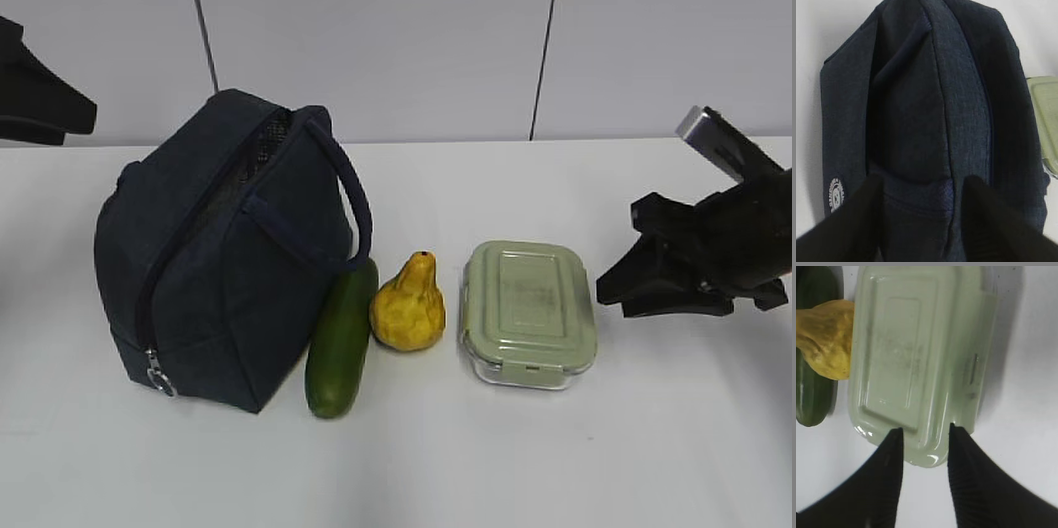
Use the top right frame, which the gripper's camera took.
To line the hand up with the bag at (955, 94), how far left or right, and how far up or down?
right 0.7 inches and up 0.8 inches
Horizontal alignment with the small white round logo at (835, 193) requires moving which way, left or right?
left
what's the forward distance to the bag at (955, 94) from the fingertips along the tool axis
2.6 inches
